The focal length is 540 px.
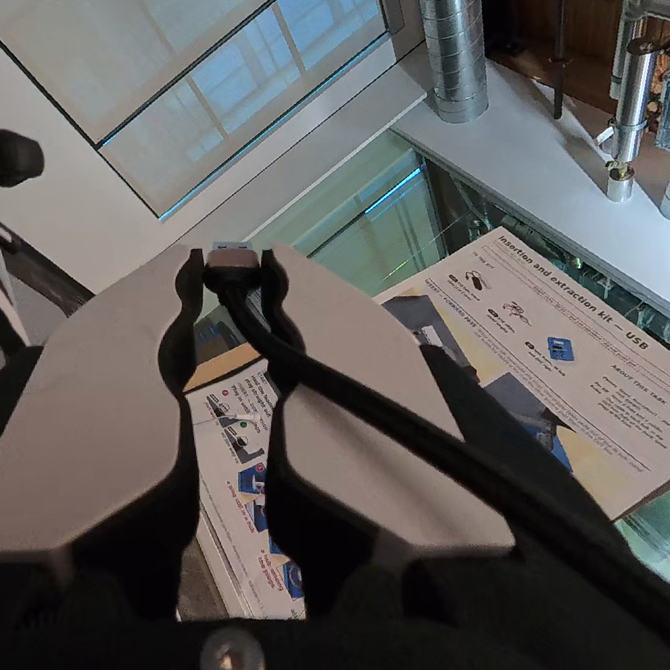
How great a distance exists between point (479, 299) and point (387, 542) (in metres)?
0.556

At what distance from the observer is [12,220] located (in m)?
2.853

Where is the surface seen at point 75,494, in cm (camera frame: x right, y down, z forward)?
(-3.4, 2.0, 6.7)

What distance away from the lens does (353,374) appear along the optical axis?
92 mm

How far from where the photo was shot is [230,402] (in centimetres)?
54.2

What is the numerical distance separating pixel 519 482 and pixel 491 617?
0.017 metres

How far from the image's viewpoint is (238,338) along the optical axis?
380.4 centimetres

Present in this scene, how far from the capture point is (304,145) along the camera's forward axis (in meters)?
3.743

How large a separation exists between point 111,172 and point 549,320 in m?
3.099

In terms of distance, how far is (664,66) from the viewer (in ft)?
8.054

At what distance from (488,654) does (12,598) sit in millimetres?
49

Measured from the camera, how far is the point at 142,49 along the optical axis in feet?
9.075

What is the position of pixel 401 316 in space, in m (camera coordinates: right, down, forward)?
(0.064, -0.023, 0.599)

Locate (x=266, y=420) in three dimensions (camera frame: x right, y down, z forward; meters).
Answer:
(-0.072, 0.081, 0.533)

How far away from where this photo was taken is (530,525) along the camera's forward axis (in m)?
0.072

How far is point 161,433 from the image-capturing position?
77 mm
